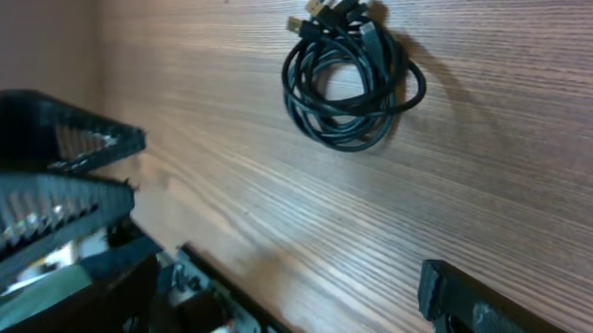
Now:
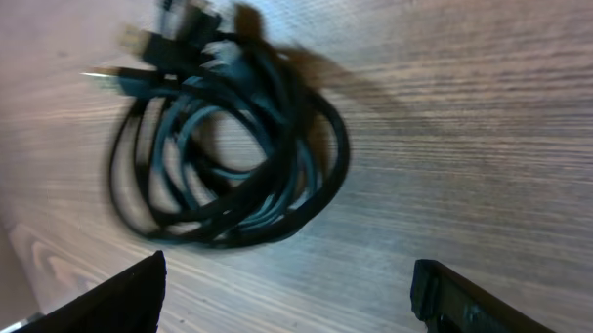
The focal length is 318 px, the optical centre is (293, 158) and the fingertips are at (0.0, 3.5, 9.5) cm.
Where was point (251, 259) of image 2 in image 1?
[324, 167]
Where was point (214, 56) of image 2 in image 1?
[356, 27]
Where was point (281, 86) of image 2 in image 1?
[394, 55]
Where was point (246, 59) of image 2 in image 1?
[377, 34]
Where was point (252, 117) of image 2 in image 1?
[368, 68]
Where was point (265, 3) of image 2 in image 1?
[392, 3]
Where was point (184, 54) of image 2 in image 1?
[340, 21]
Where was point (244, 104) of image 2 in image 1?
[366, 59]
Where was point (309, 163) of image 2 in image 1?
[390, 106]
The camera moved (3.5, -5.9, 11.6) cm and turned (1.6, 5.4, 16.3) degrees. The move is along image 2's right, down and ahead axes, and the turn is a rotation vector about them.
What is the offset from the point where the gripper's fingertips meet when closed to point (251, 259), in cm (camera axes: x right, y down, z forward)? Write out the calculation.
Match in image 1: (324, 167)
Lens distortion: small
Corrected for the turn = (324, 167) rotated by (-1.6, -5.4, -16.3) degrees = (297, 171)
Parallax in y = 171 - 259 = -88 px
Pixels from centre = 171 - 158 = 13 px
Depth = (focal length * move down - pixels from centre * move ahead) / parallax = (318 * (-5.9) - 13 * 11.6) / (-88) = (-1876.2 - 150.8) / (-88) = -2027 / (-88) = 23.0 cm
Right of the camera = (x - centre x) * depth / focal length = (251 - 293) * 23.0 / 318 = -3.0 cm
Down from the camera = (y - centre y) * depth / focal length = (259 - 158) * 23.0 / 318 = 7.3 cm
Offset = (right, down, depth) - fingertips = (-3.0, 7.3, 23.0) - (0.0, 3.5, 9.5) = (-3.0, 3.8, 13.5) cm
Is that point where the fingertips would close? no
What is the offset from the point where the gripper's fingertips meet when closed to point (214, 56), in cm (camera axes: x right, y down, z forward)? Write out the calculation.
Match in image 1: (356, 27)
Lens distortion: small
Corrected for the turn = (356, 27) rotated by (-1.6, -5.4, -16.3) degrees = (288, 30)
Parallax in x = 288 - 214 = 74 px
Pixels from centre = 288 - 293 = -5 px
Depth = (focal length * move right - pixels from centre * move ahead) / parallax = (318 * 3.5 - (-5) * 11.6) / 74 = (1113 - (-58)) / 74 = 1171 / 74 = 15.8 cm
Right of the camera = (x - centre x) * depth / focal length = (214 - 293) * 15.8 / 318 = -3.9 cm
Down from the camera = (y - centre y) * depth / focal length = (56 - 158) * 15.8 / 318 = -5.1 cm
Offset = (right, down, depth) - fingertips = (-3.9, -5.1, 15.8) - (0.0, 3.5, 9.5) = (-3.9, -8.6, 6.3) cm
Is that point where the fingertips would close? no
